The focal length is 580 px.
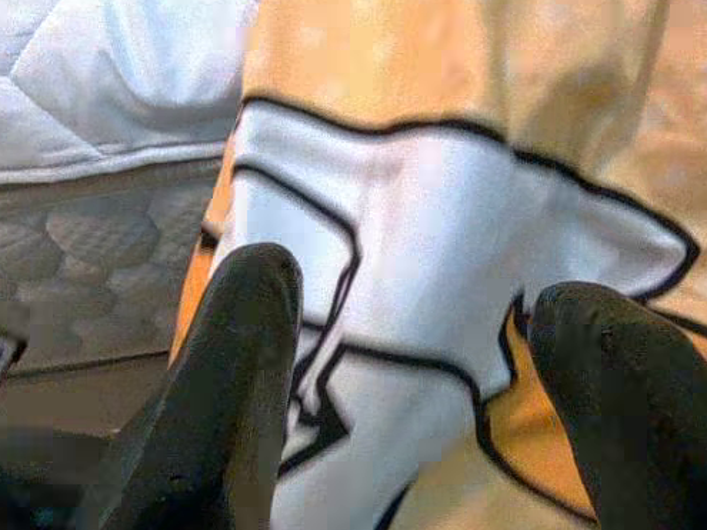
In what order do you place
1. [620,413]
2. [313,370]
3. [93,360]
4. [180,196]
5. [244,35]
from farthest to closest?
1. [93,360]
2. [180,196]
3. [244,35]
4. [313,370]
5. [620,413]

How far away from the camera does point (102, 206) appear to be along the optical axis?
0.341 m

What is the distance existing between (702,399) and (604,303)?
2.3cm

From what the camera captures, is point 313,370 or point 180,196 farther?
point 180,196

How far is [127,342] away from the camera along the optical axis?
490 millimetres

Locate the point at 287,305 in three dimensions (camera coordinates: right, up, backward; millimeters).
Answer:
(-10, -6, -90)

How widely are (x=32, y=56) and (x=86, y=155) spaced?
0.052 m

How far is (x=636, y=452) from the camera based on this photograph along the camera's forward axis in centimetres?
7.3

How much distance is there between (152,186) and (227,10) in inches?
4.26

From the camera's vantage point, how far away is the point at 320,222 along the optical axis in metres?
0.179

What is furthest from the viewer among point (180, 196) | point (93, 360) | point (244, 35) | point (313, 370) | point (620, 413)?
point (93, 360)

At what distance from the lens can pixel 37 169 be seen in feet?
1.031

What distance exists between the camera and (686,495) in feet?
0.210

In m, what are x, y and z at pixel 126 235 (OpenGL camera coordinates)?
(-0.140, 0.018, -0.363)

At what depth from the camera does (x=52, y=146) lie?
0.306m

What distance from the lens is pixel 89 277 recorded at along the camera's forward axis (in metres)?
0.399

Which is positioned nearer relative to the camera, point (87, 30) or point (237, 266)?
point (237, 266)

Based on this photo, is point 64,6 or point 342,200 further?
point 64,6

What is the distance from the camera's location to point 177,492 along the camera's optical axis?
0.183ft

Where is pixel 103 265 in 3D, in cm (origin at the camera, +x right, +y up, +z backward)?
(-16.4, 0.0, -38.7)

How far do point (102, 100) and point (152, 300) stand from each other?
0.573 feet

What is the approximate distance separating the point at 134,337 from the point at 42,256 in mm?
122
